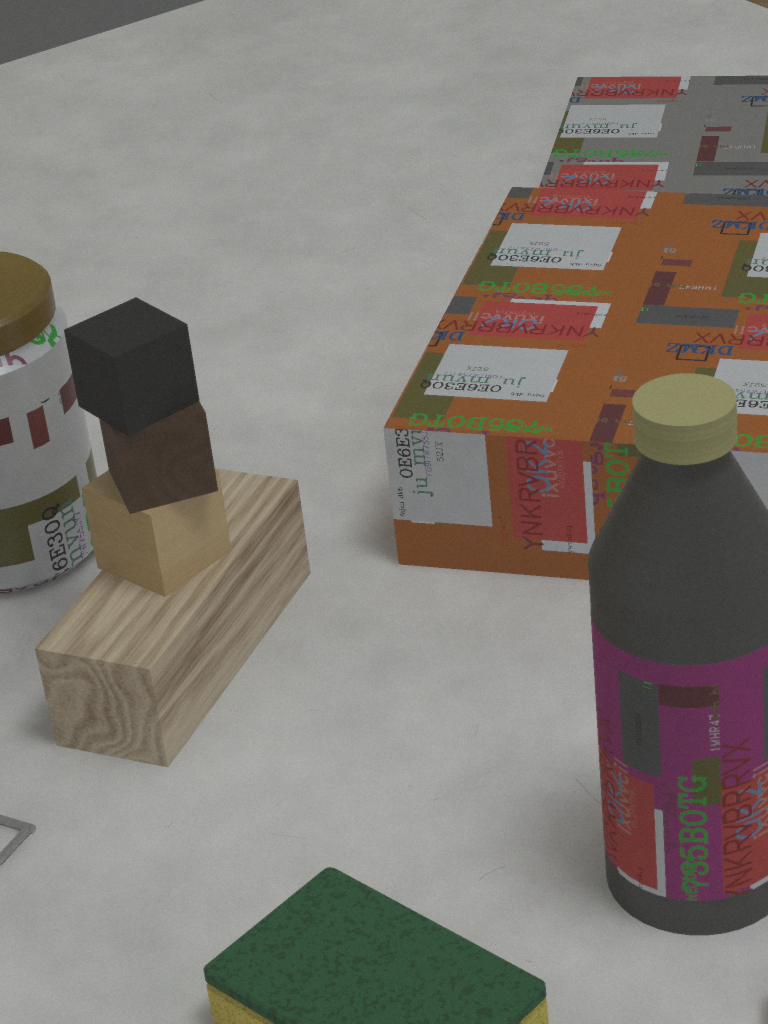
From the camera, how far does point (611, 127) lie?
1.244 meters

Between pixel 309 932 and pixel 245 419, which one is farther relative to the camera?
pixel 245 419

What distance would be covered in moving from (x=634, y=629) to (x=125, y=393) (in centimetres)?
21.9

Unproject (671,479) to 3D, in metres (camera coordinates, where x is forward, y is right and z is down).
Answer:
(0.671, 0.083, -0.009)

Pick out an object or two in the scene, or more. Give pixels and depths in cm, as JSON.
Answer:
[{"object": "bottle", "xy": [684, 668], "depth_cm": 68.5}, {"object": "block", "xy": [155, 536], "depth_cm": 84.0}]

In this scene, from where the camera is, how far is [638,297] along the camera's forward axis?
0.969 meters

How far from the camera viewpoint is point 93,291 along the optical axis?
1.169 meters

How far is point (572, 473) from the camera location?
0.888m

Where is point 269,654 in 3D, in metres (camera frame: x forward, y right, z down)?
(0.894, -0.044, 0.055)

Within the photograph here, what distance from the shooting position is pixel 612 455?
0.879m

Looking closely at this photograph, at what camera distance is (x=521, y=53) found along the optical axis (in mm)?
1377

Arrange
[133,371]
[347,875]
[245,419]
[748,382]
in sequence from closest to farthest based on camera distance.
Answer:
1. [347,875]
2. [133,371]
3. [748,382]
4. [245,419]

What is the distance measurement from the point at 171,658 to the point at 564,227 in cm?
31.0

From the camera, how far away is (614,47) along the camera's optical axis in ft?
4.499

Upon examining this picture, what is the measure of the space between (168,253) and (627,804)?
554 millimetres

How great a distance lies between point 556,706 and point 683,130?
0.480 m

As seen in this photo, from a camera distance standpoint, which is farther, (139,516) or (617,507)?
(139,516)

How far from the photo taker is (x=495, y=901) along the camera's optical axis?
2.512ft
